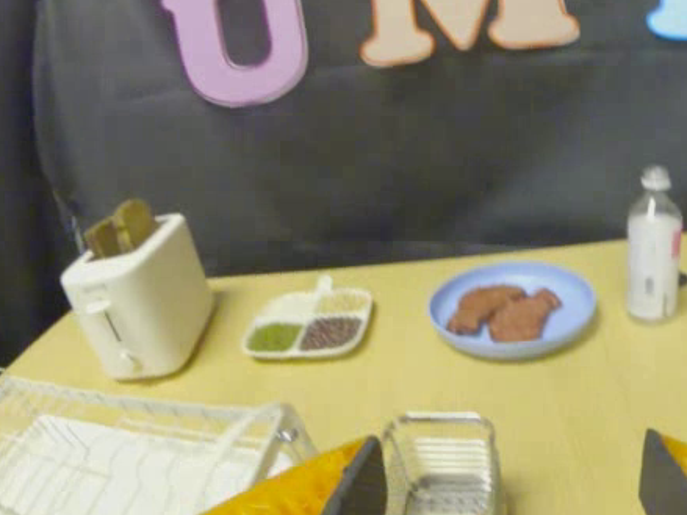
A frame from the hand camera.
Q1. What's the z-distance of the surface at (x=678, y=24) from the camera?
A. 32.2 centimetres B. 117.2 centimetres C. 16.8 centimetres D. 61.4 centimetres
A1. D

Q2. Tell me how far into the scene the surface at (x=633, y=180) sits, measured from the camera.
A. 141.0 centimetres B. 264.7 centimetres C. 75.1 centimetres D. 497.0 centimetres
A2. C

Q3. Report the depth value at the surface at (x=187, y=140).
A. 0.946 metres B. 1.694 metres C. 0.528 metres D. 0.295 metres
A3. A

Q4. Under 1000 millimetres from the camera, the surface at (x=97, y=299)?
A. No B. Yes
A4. B

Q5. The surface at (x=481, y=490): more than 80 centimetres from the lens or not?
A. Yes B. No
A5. B

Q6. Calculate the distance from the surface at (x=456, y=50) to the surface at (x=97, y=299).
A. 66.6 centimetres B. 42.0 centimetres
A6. A

